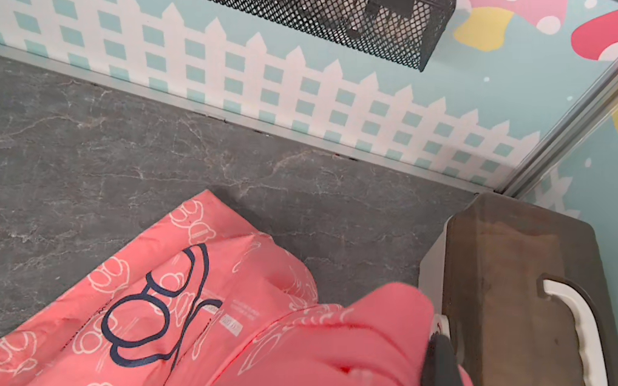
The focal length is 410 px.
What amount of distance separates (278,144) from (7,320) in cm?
38.6

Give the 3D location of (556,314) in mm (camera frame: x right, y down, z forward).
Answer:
(278, 129, 423)

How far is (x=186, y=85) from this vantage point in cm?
74.5

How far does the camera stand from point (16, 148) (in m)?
0.659

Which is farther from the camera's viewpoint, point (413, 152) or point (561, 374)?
point (413, 152)

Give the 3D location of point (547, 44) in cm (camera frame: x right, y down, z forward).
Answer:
(34.4, -20.0, 51.3)

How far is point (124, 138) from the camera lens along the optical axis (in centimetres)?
69.5

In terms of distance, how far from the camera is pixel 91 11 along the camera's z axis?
0.662 m

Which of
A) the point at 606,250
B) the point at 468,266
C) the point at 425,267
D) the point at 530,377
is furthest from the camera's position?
the point at 425,267

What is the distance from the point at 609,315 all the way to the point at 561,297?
63 mm

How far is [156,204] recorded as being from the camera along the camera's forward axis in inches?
25.57

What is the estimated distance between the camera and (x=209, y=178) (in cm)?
68.3

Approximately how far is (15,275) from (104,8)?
1.140 ft

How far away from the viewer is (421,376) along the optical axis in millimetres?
88

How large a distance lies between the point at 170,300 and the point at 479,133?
0.528 meters

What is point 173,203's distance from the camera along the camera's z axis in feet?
2.143

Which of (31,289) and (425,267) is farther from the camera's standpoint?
(425,267)

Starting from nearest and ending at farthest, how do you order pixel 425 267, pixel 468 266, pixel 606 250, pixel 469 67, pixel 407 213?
1. pixel 468 266
2. pixel 606 250
3. pixel 469 67
4. pixel 425 267
5. pixel 407 213

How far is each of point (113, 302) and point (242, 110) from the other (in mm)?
374

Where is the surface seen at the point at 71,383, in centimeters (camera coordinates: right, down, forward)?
(-20.1, 15.4, 44.7)

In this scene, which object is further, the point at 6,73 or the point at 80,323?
the point at 6,73

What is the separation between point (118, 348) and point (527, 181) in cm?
67.4

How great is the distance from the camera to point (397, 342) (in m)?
0.086
